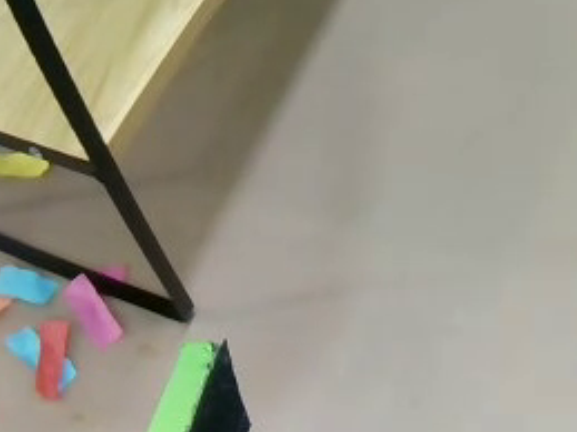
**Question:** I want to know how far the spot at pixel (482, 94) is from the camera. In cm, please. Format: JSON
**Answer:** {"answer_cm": 53.4}

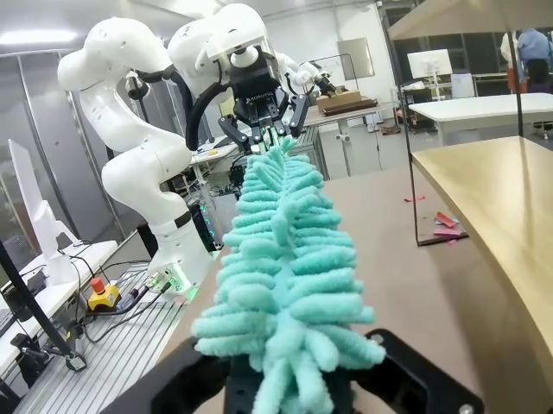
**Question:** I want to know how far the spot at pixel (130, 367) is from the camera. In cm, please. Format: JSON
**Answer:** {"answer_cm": 57.1}

